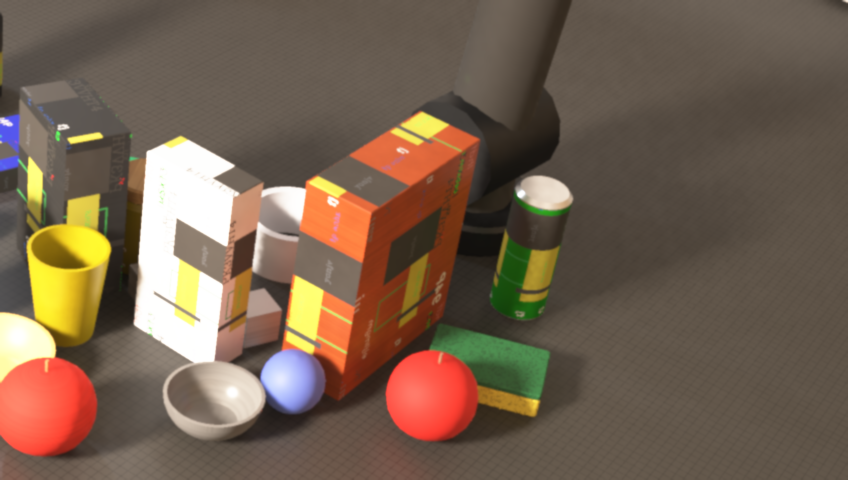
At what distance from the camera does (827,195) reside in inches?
69.92

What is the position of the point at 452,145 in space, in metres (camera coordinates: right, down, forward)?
(0.024, -0.081, 1.342)

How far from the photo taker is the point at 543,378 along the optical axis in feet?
4.509

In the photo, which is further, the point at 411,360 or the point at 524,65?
the point at 524,65

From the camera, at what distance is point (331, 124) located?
5.658ft

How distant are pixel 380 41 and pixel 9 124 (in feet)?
1.676

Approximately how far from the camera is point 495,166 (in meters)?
1.493

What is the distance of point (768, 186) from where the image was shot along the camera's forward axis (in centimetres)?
177.1

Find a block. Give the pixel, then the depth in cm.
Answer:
(261, 319), 137.3 cm

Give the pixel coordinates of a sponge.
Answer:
(498, 367)

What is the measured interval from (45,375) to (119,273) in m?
0.220

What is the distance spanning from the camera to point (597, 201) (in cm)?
168.3

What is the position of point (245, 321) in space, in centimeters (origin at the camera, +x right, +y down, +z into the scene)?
(-15.4, 7.0, 135.3)

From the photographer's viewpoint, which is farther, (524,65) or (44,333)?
(524,65)

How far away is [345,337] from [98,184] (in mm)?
249

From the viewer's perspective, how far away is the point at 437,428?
1285 mm

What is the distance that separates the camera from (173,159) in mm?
1278

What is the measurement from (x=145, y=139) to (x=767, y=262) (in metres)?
0.661

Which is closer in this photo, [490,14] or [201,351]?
[201,351]
